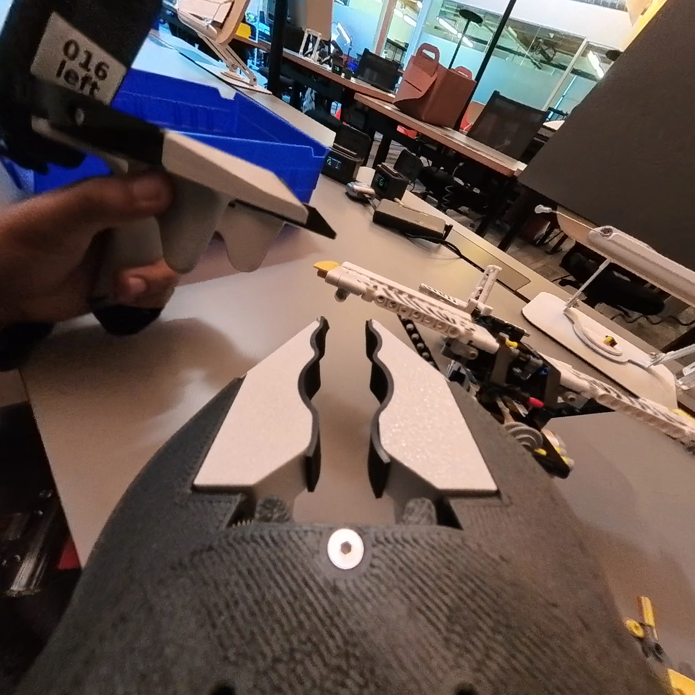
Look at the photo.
Question: What's the difference between how far the surface at (317, 53) is and how far the surface at (137, 687) is from the camera?
A. 1.4m B. 2.2m C. 3.3m D. 5.1m
Answer: B.

Question: What depth would a depth sensor at the camera report for the surface at (455, 328)?
A. 0.1m B. 0.2m
Answer: B.

Question: Could you check which is nearer to the camera, the surface at (217, 49) or the surface at (454, 22)?
A. the surface at (217, 49) B. the surface at (454, 22)
Answer: A.

Question: closest to cam between the surface at (365, 110) and the surface at (479, 105)?
A. the surface at (365, 110) B. the surface at (479, 105)
Answer: A.

Question: Find the distance between the surface at (317, 53) and the surface at (137, 687).
A. 1.8m B. 1.1m C. 3.1m D. 5.4m
Answer: C.

